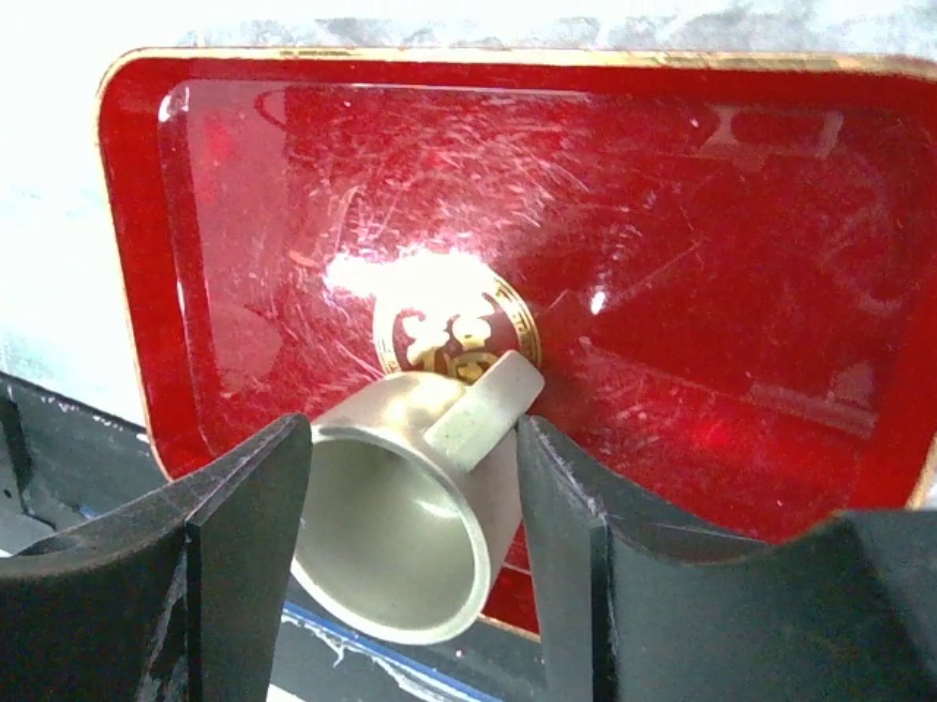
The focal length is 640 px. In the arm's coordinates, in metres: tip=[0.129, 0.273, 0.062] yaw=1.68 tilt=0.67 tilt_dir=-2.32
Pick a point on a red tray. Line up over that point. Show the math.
Red tray: at (729, 227)
Going straight down, the gripper lands at: (446, 398)
Error right in the picture: about 0.058 m
Error up in the picture: about 0.043 m
Picture right, in the arm's axes = (cos(yaw), sin(yaw)) = (cos(1.68), sin(1.68)) = (-0.109, 0.994)
Picture up, in the arm's axes = (-sin(yaw), cos(yaw)) = (-0.994, -0.109)
Move = error right * picture right + error up * picture up = 0.058 * (-0.109, 0.994) + 0.043 * (-0.994, -0.109) = (-0.049, 0.053) m
Target = tip + move = (0.129, 0.273) + (-0.049, 0.053) = (0.080, 0.326) m
Distance to move = sqrt((-0.049)^2 + 0.053^2) = 0.072 m
Lined up before moving (within 0.02 m)? 0.072 >= 0.02, so no
